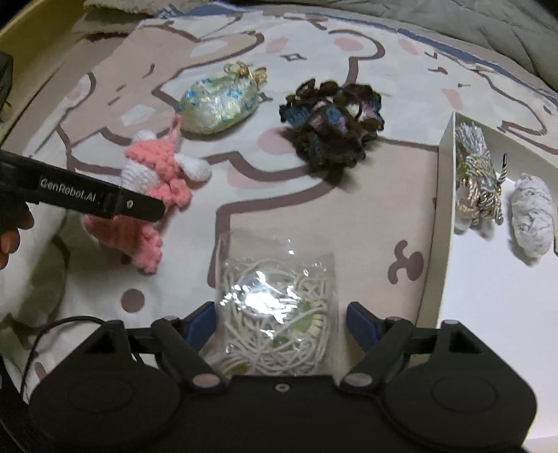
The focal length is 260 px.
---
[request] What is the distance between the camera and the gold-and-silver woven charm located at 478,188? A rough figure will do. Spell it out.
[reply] seventeen centimetres
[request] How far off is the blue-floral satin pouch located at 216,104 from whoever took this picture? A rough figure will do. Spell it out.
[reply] twenty-two centimetres
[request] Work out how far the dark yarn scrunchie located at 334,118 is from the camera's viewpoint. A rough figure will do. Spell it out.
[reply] eighteen centimetres
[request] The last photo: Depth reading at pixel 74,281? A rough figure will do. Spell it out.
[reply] nineteen centimetres
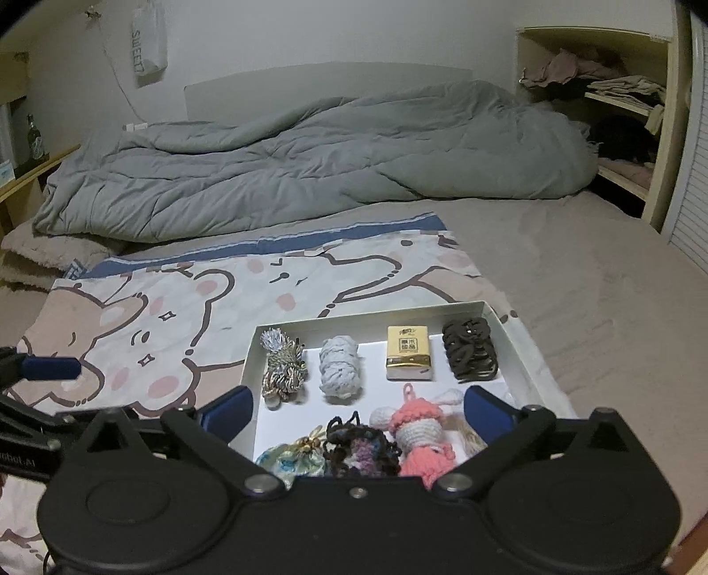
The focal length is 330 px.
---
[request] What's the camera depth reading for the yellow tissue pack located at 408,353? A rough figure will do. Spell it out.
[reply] forty centimetres
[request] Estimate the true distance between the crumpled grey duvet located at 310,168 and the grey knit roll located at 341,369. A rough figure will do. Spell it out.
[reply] sixty-three centimetres
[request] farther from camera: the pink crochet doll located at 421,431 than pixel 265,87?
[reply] nope
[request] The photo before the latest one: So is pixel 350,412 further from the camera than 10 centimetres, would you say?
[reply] nope
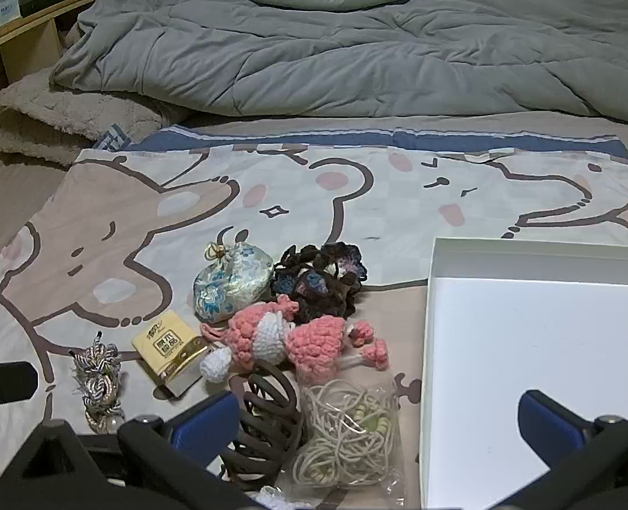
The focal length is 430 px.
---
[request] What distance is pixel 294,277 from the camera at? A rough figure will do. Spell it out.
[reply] forty-one centimetres
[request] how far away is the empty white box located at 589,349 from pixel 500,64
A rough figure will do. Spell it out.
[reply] sixty-two centimetres
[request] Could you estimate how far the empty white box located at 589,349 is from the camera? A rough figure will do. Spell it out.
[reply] thirty-three centimetres
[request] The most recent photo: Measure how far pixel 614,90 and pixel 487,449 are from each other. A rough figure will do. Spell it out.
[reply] seventy-eight centimetres
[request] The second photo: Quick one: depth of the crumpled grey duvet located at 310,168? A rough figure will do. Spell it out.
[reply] eighty-one centimetres
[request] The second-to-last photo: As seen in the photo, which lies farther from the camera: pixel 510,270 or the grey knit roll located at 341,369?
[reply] pixel 510,270
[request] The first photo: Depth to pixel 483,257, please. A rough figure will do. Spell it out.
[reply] seventeen centimetres
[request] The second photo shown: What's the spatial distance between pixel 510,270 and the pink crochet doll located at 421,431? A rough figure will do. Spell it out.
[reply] forty-two centimetres
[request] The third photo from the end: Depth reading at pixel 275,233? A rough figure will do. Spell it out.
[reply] nineteen centimetres
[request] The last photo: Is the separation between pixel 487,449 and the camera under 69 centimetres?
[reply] yep
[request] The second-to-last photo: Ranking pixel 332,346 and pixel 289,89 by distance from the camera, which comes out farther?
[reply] pixel 289,89
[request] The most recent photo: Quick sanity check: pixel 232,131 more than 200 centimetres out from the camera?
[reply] nope
